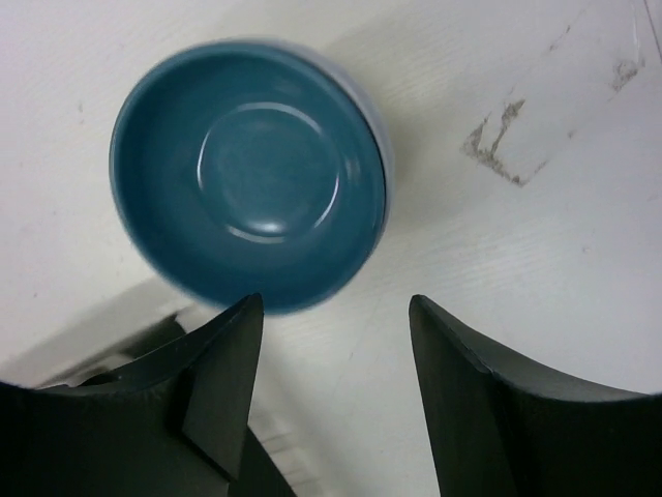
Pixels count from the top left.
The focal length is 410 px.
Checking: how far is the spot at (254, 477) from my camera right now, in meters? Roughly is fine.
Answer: 0.28 m.
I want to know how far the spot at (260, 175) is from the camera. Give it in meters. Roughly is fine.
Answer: 0.21 m.
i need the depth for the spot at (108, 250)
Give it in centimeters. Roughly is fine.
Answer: 31 cm.
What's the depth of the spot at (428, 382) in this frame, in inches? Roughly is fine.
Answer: 5 in.
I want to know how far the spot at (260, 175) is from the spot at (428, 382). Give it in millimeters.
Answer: 136 mm.
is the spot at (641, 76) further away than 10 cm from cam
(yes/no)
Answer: Yes.
